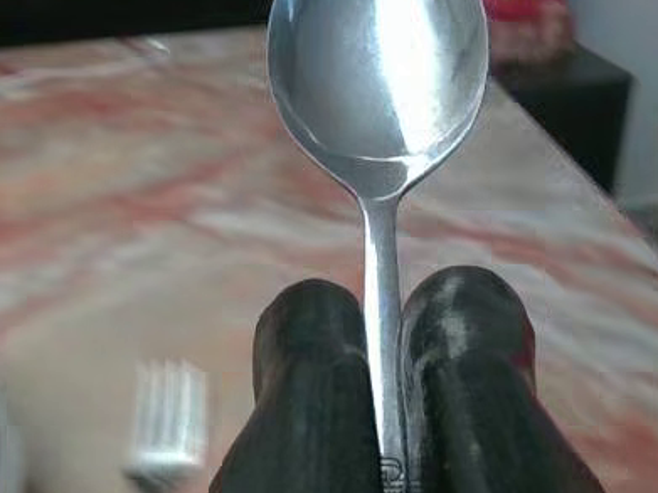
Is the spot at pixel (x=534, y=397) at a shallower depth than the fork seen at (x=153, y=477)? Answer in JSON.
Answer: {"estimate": true}
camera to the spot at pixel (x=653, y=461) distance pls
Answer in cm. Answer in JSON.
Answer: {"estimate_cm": 20.7}
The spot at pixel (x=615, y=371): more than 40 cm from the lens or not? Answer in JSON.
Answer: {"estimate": false}
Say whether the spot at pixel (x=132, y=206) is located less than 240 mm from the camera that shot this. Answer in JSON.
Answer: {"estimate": false}
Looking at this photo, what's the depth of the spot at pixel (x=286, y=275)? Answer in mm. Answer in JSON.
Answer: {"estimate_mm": 310}
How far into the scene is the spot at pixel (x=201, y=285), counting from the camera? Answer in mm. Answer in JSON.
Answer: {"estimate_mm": 307}
